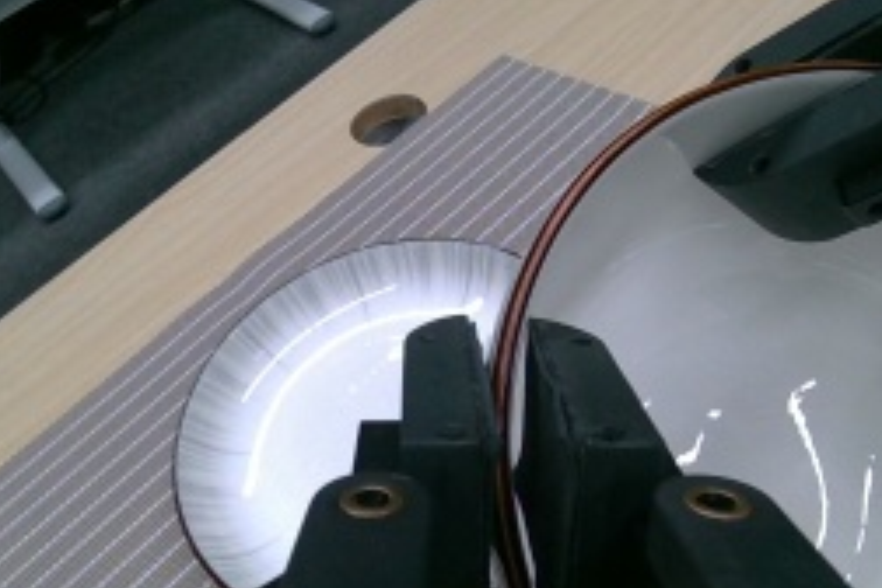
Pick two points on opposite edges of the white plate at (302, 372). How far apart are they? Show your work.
True size ~ 16.7 cm
Edges: (187, 528), (446, 243)
Size in pixels = sqrt((446 - 187)**2 + (528 - 243)**2) = 385 px
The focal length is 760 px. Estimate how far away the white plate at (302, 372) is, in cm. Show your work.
Depth = focal length * true size / size in pixels = 760 * 16.7 / 385 = 33.0 cm
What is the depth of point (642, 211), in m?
0.111
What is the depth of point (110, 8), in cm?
213.6
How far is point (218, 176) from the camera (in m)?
0.485
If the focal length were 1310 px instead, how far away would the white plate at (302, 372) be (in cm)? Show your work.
Depth = focal length * true size / size in pixels = 1310 * 16.7 / 385 = 56.8 cm
